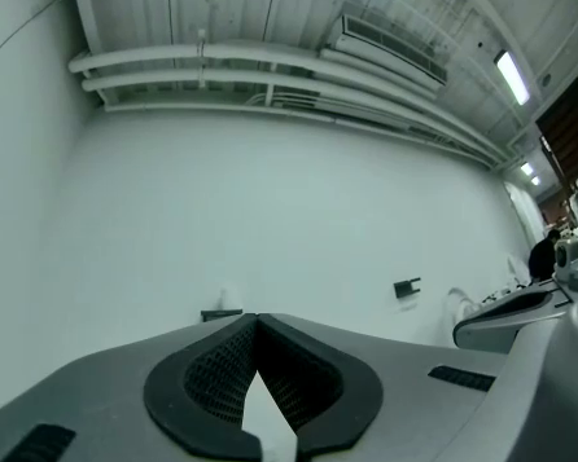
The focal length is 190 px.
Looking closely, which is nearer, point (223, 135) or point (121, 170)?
point (121, 170)

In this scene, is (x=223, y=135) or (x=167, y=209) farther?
(x=223, y=135)

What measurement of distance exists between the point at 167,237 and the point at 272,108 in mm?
1284

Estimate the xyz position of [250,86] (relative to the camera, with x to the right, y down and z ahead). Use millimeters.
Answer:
(-301, -1337, 1508)

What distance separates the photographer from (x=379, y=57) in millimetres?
1236

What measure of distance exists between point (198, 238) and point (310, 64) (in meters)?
1.41

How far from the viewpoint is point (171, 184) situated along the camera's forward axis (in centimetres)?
102.0

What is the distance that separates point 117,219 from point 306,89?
1608 millimetres

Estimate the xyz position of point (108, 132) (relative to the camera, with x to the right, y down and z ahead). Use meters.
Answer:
(-1.337, -0.755, 0.980)

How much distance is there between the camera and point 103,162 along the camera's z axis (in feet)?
2.94

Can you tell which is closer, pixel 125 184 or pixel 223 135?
pixel 125 184

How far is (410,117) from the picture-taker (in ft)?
5.64

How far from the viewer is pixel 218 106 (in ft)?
4.20

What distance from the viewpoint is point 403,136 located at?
75.69 inches

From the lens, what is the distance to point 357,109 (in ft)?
5.48

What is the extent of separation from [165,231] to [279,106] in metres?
1.32

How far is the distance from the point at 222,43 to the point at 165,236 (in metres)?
1.31

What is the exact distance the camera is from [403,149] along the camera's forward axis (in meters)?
1.99

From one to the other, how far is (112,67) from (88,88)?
268mm

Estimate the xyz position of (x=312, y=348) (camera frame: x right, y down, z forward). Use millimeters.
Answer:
(11, 49, 77)

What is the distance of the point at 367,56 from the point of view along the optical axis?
1.22m
